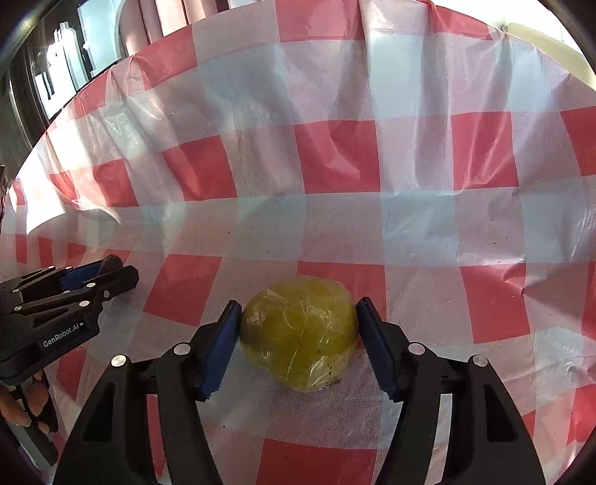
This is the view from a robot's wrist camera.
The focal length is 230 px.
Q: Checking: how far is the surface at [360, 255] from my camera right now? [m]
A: The camera is 0.157 m from the surface at [360, 255].
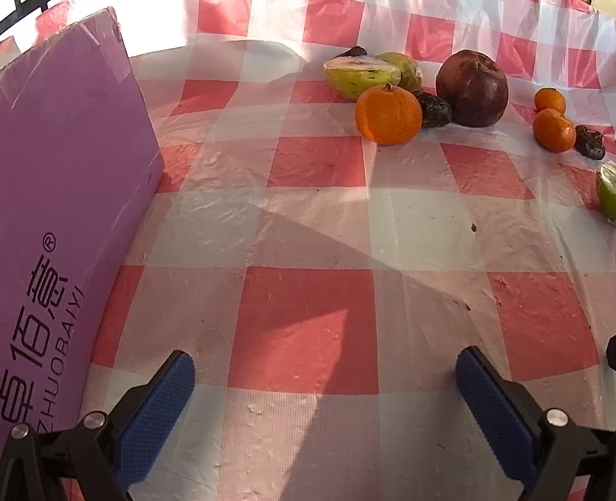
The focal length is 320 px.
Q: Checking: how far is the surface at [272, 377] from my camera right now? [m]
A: The camera is 0.111 m from the surface at [272, 377].
